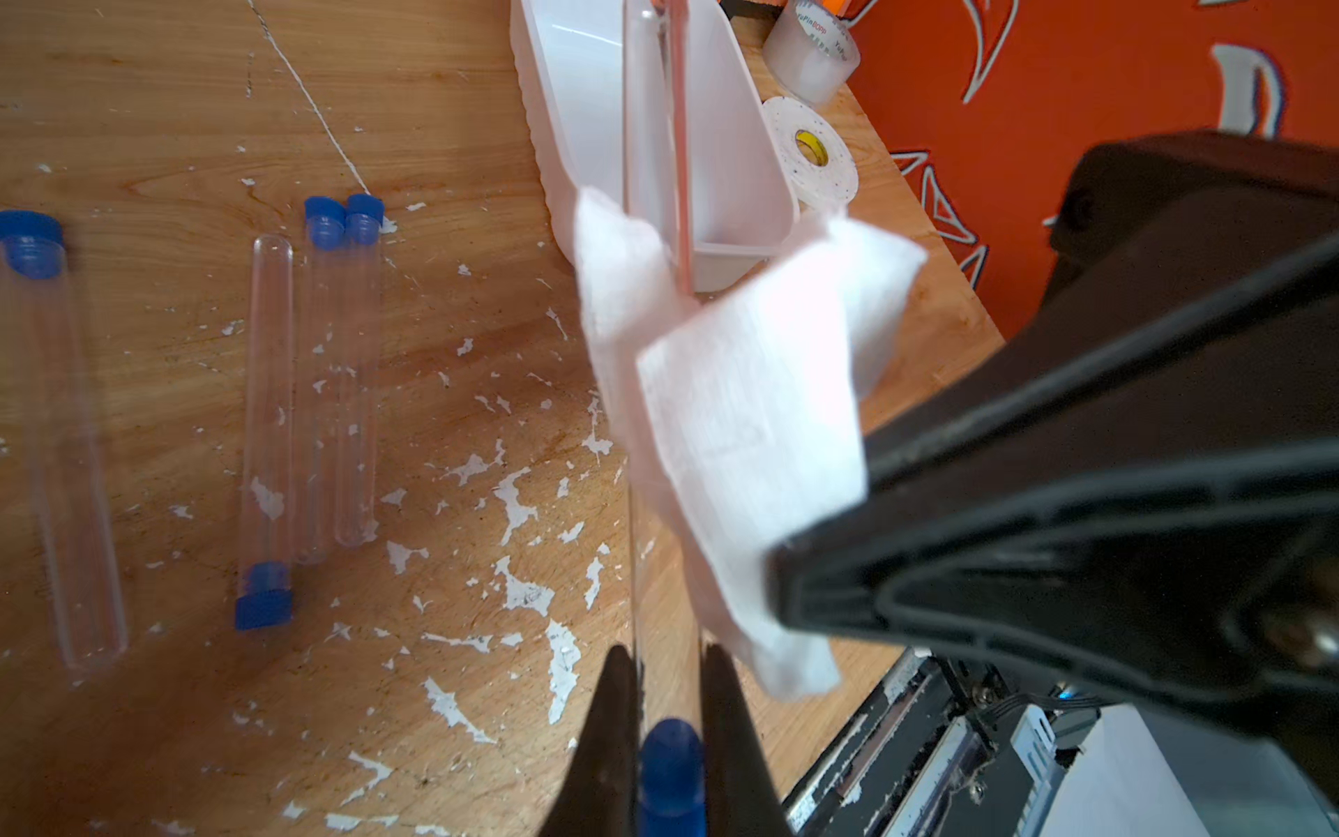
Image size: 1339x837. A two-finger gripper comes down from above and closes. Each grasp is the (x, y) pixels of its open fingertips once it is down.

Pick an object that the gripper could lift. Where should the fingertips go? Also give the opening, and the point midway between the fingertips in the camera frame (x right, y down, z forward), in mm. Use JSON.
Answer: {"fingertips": [[238, 506], [292, 690]], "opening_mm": 69, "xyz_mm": [-157, 68, 177]}

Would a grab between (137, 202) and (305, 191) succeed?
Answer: No

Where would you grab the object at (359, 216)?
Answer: [[344, 195], [360, 257]]

